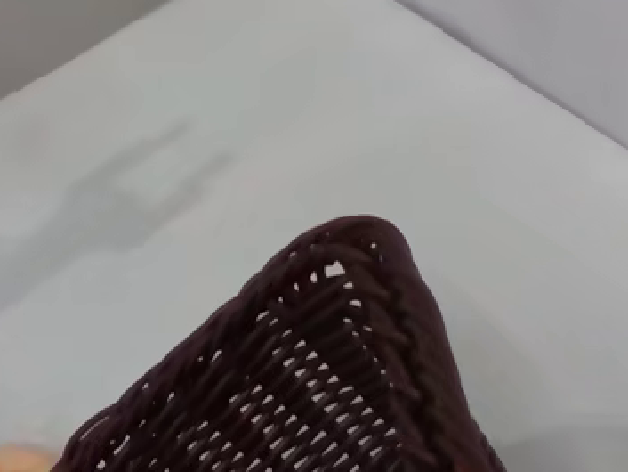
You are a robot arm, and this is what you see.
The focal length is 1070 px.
[request] Please tell me the depth of point 602,428 as seen from the camera. Measure in inches.
[reply] 17.6 inches
[request] Tell me how far into the scene point 527,435 sits, measured from the camera. Measure in inches.
[reply] 17.8 inches
[request] In three-dimensional space, how far apart are point 289,195 and point 627,52? Measure in inches.
[reply] 7.4 inches
[request] How distant is point 102,383 from point 111,243? Measure in inches.
[reply] 4.1 inches
[request] Is point 111,243 or point 627,52 the nearer one?
[reply] point 627,52
[request] which one closer to camera, point 369,93 or point 102,383?
[reply] point 102,383
[request] How far are point 527,435 and point 602,428 from each other? Measure in inches.
[reply] 1.2 inches
